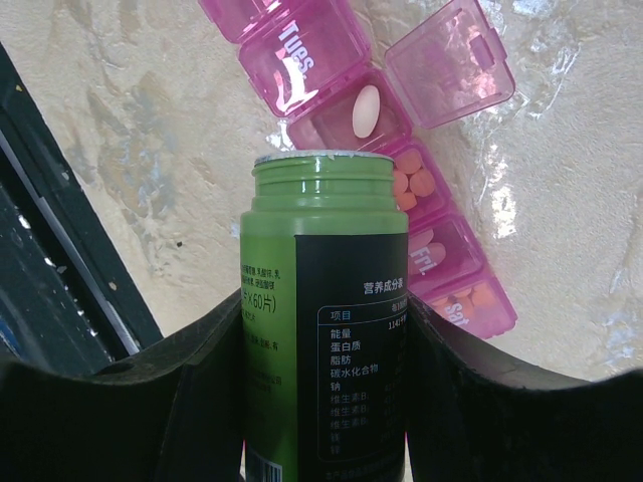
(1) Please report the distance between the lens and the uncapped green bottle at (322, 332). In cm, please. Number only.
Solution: 9.5
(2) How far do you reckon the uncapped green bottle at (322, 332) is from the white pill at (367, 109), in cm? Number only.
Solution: 8.6
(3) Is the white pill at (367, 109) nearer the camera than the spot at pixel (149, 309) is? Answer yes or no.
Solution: Yes
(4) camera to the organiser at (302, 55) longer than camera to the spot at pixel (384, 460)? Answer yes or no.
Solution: Yes
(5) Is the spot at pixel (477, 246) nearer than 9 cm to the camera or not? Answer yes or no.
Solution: No
